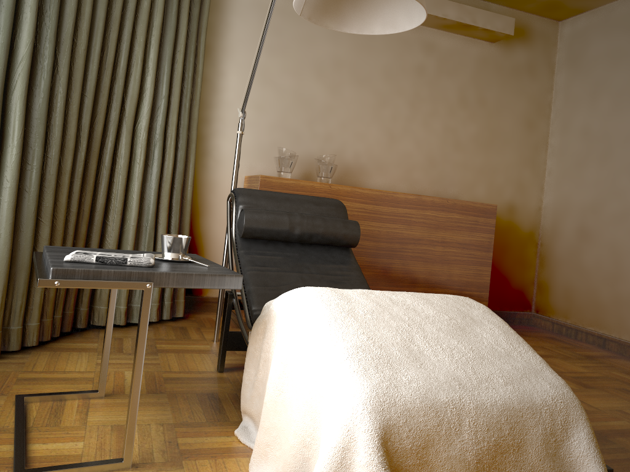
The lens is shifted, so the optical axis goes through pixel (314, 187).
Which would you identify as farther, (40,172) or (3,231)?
(40,172)

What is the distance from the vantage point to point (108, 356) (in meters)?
1.90

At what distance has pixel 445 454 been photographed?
1113 millimetres

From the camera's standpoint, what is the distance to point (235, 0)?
11.6ft

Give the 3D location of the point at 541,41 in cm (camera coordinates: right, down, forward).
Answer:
(183, -118, 439)

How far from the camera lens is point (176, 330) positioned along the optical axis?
2.93m

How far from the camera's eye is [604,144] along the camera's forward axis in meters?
3.90

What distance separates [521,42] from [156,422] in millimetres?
3868

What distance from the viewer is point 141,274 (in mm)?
1466

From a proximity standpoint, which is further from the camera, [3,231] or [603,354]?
[603,354]

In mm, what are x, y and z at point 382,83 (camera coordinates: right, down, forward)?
(485, -743, 3909)

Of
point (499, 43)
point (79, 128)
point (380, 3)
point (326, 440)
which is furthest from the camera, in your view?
point (499, 43)

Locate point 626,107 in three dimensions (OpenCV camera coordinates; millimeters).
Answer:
(2159, -550, 3765)

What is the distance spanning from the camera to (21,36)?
219cm

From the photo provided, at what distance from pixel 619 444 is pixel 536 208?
260 centimetres

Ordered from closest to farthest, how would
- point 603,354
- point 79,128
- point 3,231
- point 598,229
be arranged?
point 3,231, point 79,128, point 603,354, point 598,229

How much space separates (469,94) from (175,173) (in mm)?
2330

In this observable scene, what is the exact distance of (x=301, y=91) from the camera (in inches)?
146

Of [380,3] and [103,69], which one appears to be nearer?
[380,3]

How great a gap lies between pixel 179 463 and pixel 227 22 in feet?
9.02

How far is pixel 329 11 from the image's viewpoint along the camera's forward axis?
2015 mm

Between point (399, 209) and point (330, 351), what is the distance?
7.45ft

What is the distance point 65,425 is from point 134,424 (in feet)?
1.18
